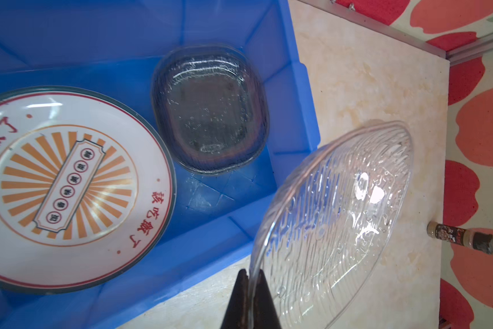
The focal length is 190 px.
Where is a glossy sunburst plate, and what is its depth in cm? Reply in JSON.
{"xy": [77, 179], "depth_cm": 19.5}
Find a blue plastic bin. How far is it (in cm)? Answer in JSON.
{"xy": [96, 45], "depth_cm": 19.2}
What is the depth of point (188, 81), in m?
0.239
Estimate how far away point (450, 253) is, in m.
0.568
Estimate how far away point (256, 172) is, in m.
0.301
